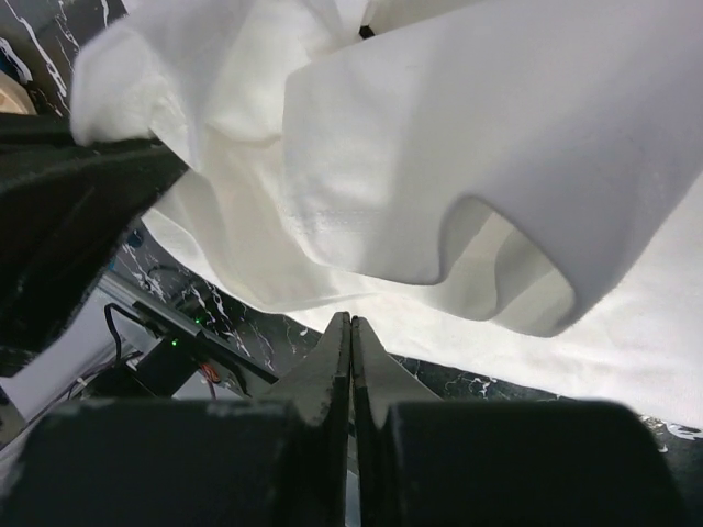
how much further does the gripper need to advance to be level with the white cloth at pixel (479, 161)
Answer in a sentence.
Answer: The gripper's remaining advance to be level with the white cloth is 1.7 cm.
Where's the white cloth relative to the claw, left or right? Answer in a sentence.
Answer: Relative to the gripper, the white cloth is on the right.
